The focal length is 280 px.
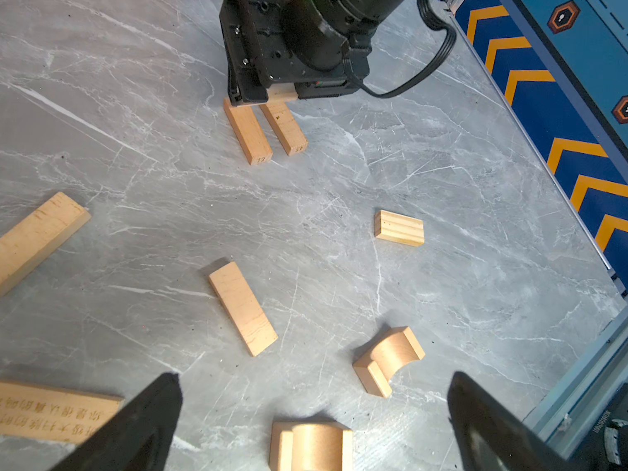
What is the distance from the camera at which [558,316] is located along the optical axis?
393 millimetres

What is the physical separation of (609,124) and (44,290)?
80.8 cm

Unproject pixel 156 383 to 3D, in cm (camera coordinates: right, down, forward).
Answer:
(-4.8, 4.2, 8.7)

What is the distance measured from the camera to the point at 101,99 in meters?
0.271

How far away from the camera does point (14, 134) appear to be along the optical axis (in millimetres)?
236

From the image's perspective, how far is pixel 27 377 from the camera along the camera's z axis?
0.193 m

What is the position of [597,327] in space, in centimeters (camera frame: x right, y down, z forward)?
(42.0, 12.6, 41.4)

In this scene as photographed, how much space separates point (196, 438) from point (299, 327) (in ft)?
0.360

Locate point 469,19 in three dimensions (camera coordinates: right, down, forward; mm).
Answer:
(361, -471, 636)

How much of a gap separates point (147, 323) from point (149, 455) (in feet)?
0.553

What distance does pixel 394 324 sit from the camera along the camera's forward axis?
0.302 metres

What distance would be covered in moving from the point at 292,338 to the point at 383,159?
24.5 cm

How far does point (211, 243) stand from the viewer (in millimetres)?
263

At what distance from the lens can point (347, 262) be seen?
30.6cm

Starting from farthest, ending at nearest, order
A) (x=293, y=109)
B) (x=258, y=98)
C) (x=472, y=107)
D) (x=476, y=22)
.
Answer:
(x=476, y=22) → (x=472, y=107) → (x=293, y=109) → (x=258, y=98)

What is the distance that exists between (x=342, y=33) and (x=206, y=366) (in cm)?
25.3

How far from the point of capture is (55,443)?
0.188 meters

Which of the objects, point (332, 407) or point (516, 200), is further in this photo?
point (516, 200)

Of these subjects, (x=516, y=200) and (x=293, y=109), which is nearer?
(x=293, y=109)

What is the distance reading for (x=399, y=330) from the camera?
28.0cm

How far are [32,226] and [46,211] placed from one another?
0.044ft

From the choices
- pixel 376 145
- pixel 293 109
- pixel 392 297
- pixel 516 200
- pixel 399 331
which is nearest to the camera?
pixel 399 331

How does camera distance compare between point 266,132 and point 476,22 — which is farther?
point 476,22
